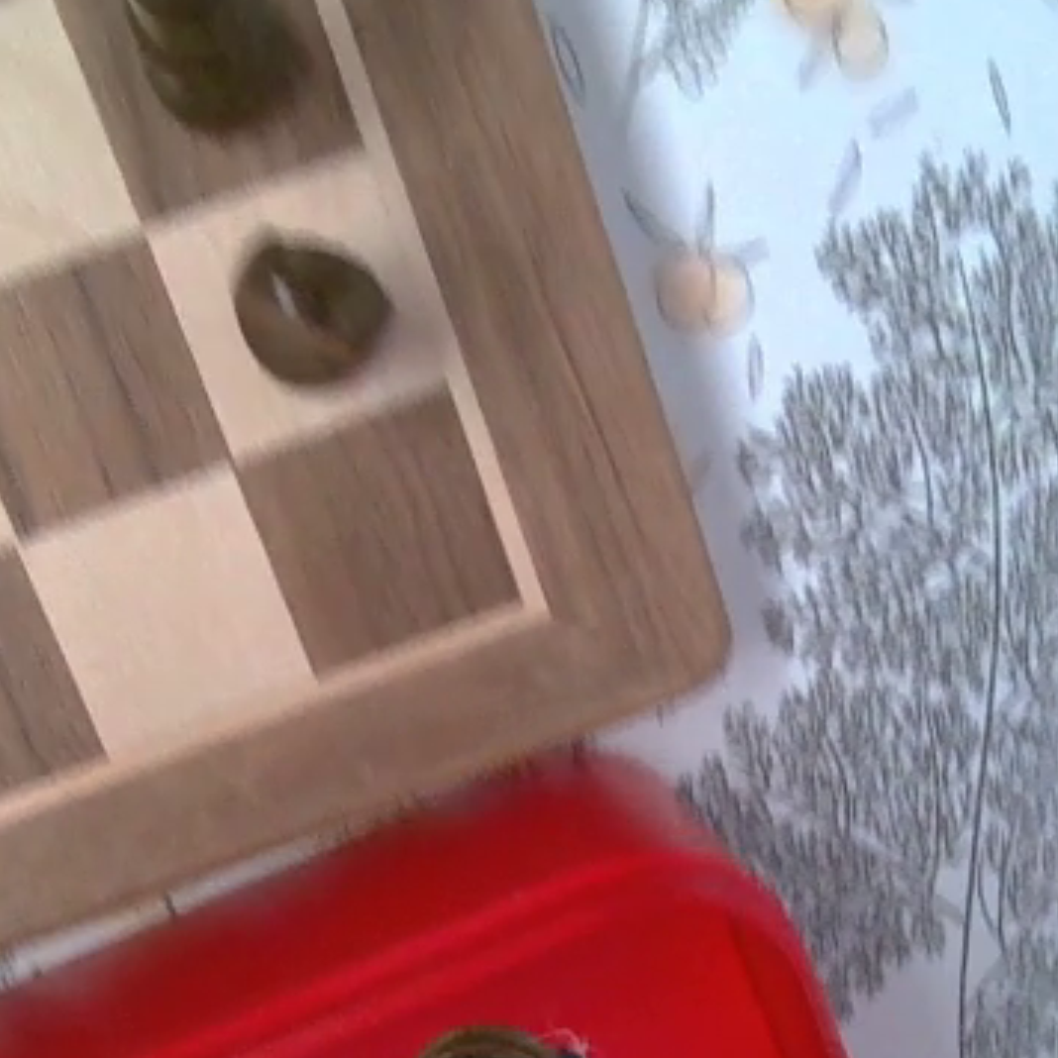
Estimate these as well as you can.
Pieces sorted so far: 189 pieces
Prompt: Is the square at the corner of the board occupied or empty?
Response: It is empty.

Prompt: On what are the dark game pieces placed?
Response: The dark game pieces are on the wooden chequered board.

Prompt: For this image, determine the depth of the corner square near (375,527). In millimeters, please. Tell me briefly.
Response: It's roughly 171 mm from the lens.

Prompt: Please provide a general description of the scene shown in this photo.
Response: The photo shows the corner of a wooden chessboard with dark pieces standing on it, viewed from above. A red plastic container lies beside the board, partly in view. Both rest on a pale surface printed with grey plant-like patterns and small orange shapes.

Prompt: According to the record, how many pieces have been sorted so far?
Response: 189 pieces

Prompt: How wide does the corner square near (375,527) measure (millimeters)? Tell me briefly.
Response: It measures about 29 mm.

